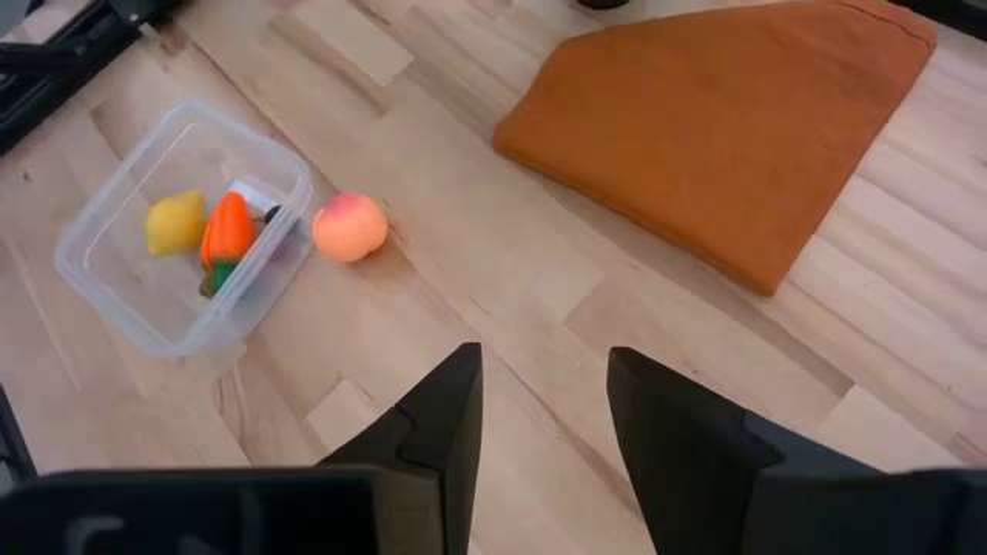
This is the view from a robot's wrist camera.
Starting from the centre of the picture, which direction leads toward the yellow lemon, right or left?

left

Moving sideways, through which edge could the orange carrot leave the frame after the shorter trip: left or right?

left

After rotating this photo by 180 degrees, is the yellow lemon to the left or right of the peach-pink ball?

right

